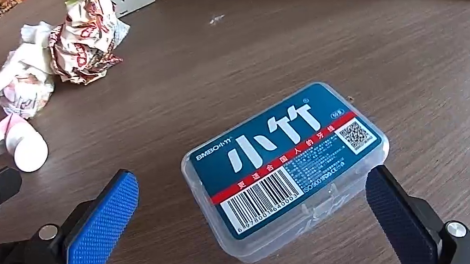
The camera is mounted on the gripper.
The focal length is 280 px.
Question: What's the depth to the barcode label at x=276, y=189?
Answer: I'd estimate 4.2 inches.

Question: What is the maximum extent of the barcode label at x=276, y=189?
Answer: Around 1.2 inches, longest side.

